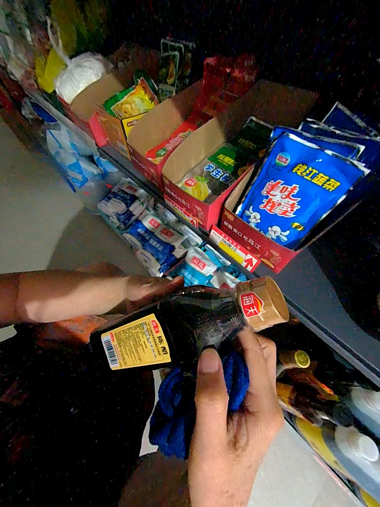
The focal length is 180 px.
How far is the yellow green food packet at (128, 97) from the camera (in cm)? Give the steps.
Edge pixels: (112, 116), (152, 80)
Actual size ≈ 12.5 cm
Size in pixels = √((152 - 112)² + (116 - 80)²) = 54 px
Distance from the camera = focal length · actual size / size in pixels = 180 · 12.5 / 54 = 41.7 cm
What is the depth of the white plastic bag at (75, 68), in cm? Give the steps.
Edge pixels: (47, 19), (100, 78)
Actual size ≈ 20.0 cm
Size in pixels = √((100 - 47)² + (78 - 19)²) = 79 px
Distance from the camera = focal length · actual size / size in pixels = 180 · 20.0 / 79 = 45.6 cm
